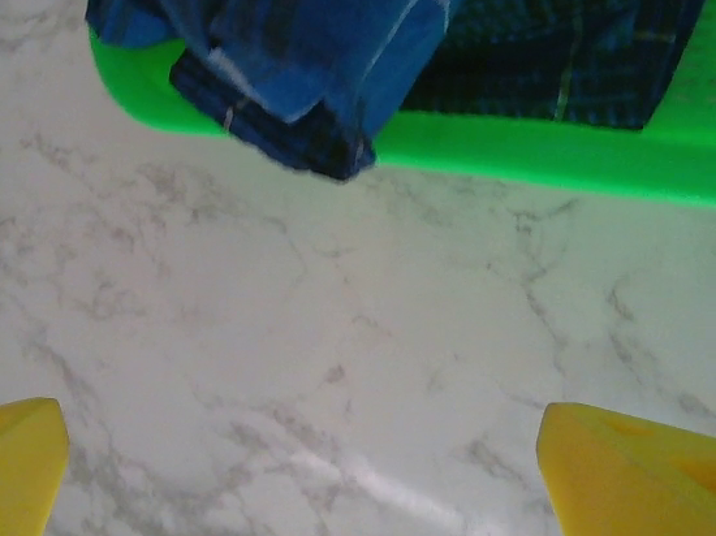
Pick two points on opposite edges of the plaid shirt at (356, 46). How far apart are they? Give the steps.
Physical span ≈ 24.3 cm
Edges: (124, 46), (682, 46)
Apparent span = 682 - 124 = 558 px
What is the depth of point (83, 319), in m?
0.40
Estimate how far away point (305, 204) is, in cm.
30.9
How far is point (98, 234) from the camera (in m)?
0.39
